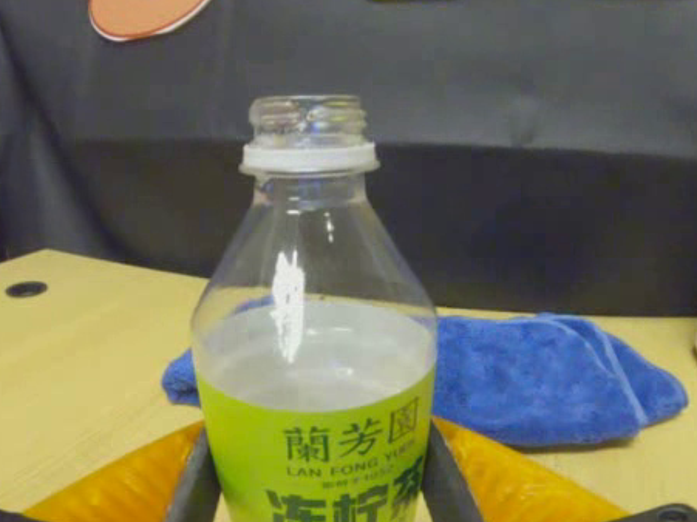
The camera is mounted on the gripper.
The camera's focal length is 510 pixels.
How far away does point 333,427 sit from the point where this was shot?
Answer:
9.5 centimeters
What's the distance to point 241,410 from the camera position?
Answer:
9.8 centimeters
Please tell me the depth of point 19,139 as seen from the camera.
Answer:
73.9 centimeters
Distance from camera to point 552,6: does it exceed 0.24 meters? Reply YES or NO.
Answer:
YES
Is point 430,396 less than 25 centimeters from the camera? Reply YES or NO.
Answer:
YES
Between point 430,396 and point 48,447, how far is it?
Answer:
27.5 centimeters
